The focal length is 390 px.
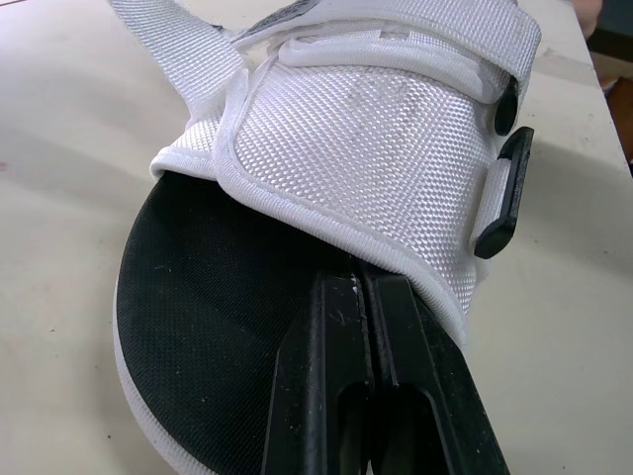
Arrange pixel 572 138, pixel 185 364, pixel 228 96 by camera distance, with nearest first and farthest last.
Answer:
pixel 185 364 → pixel 228 96 → pixel 572 138

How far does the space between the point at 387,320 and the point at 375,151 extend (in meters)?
0.050

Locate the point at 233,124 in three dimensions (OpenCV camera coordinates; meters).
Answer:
(-0.023, -0.032, 0.108)

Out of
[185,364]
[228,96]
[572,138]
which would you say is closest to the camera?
[185,364]

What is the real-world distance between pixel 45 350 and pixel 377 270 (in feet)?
0.299

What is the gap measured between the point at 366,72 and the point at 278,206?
52mm

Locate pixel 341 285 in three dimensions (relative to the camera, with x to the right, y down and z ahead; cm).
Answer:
(0.5, 1.0, 8.0)

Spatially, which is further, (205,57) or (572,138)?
(572,138)

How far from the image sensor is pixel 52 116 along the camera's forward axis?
0.543 ft

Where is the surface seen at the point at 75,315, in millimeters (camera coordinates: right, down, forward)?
(-69, 22, 109)

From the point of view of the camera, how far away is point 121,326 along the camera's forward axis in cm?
9.3

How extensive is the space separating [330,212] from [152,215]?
0.184 ft

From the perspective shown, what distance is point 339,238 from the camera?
0.085m

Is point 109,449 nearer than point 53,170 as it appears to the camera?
Yes

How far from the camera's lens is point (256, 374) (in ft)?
0.281

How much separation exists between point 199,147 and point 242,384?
2.71 inches

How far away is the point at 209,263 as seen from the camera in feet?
0.343

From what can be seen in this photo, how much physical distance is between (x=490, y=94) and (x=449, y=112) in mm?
17

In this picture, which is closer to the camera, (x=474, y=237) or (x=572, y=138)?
(x=474, y=237)

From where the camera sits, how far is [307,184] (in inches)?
3.62

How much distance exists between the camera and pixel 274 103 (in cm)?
11.1

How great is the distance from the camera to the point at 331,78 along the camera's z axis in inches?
4.44

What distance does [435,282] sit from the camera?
0.087m
